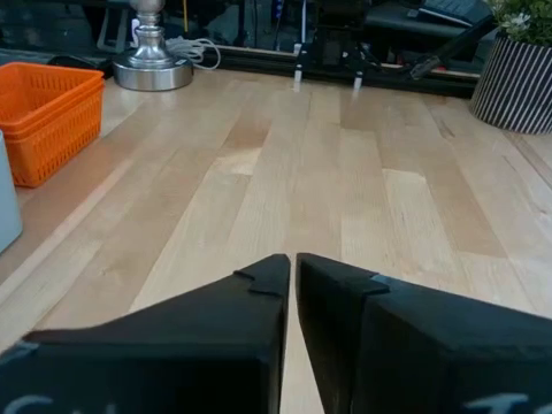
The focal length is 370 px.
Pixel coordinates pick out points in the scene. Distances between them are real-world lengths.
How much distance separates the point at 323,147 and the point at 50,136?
0.980ft

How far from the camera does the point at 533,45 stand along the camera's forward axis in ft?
1.69

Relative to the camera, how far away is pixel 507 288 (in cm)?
28.9

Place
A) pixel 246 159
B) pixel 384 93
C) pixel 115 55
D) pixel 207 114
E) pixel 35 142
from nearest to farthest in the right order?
pixel 35 142, pixel 246 159, pixel 207 114, pixel 115 55, pixel 384 93

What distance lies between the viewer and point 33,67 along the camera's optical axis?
0.40m

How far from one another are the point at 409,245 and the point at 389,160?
158 mm

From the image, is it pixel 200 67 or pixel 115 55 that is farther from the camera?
pixel 200 67

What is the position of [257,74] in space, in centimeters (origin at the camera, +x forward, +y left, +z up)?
(70.0, 3.7, 24.9)

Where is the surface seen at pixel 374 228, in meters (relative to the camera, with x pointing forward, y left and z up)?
(0.335, -0.087, -0.019)

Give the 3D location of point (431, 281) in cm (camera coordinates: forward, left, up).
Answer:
(28.6, -11.7, -5.6)

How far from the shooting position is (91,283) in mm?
245

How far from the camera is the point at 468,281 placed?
29.2 cm

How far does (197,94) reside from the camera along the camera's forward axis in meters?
0.58

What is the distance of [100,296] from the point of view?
0.24 m

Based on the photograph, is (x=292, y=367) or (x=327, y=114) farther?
(x=327, y=114)

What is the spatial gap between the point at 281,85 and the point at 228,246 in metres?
0.44

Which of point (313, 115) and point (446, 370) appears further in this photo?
point (313, 115)

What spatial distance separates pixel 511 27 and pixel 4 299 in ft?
2.13

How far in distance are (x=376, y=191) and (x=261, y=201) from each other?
0.404 feet

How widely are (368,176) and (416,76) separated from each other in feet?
1.25

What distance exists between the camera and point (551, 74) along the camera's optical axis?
521 mm

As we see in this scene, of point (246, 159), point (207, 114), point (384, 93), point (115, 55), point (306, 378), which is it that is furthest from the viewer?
point (384, 93)

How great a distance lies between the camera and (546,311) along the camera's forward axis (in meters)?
0.27
